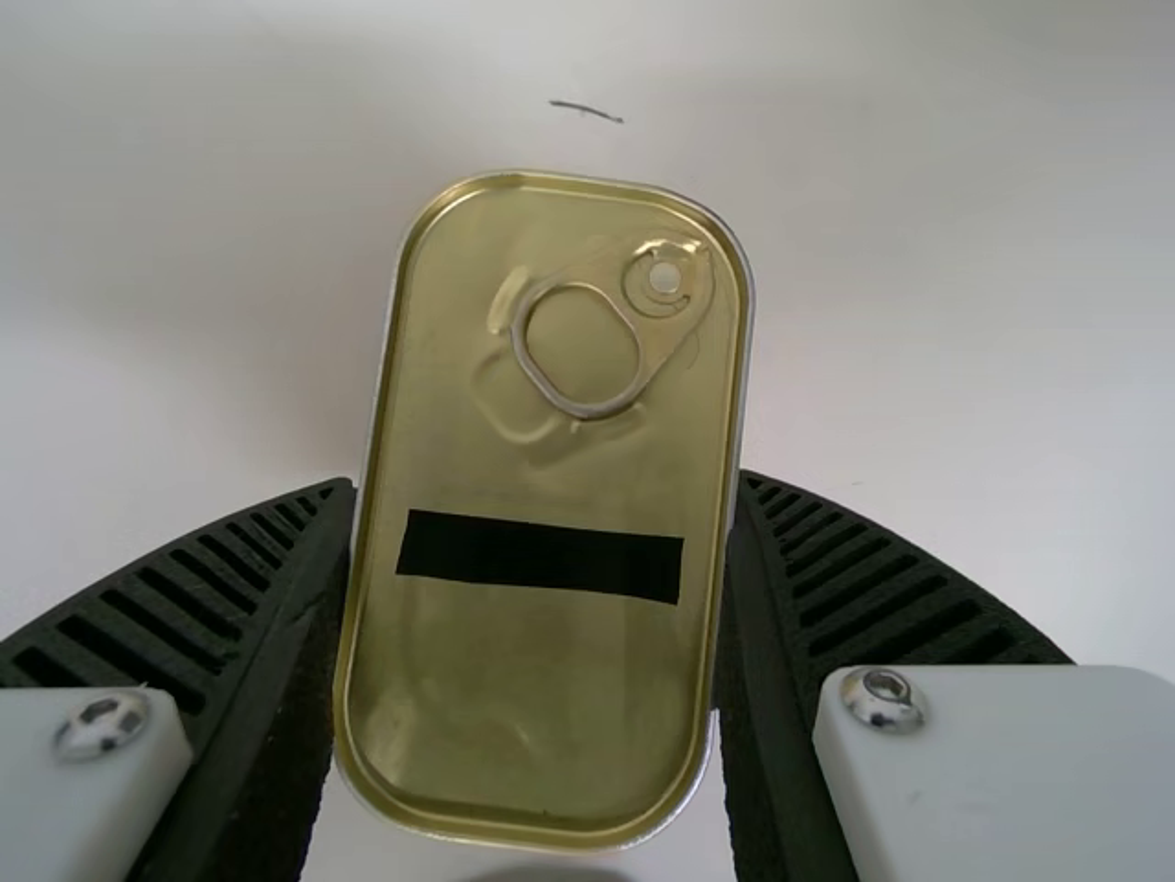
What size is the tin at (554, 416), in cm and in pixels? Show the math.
Physical size ~ 10.5 cm
Endpoints: (505, 845), (582, 178)
Apparent size = sqrt((582 - 505)**2 + (845 - 178)**2) = 671 px
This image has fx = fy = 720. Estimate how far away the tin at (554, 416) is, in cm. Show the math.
Depth = focal length * physical size / apparent size = 720 * 10.5 / 671 = 11.3 cm
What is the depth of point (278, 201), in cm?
19.9
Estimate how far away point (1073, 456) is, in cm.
26.4
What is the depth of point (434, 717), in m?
0.110
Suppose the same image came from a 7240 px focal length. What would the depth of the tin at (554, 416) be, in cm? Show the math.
Depth = focal length * physical size / apparent size = 7240 * 10.5 / 671 = 113.3 cm
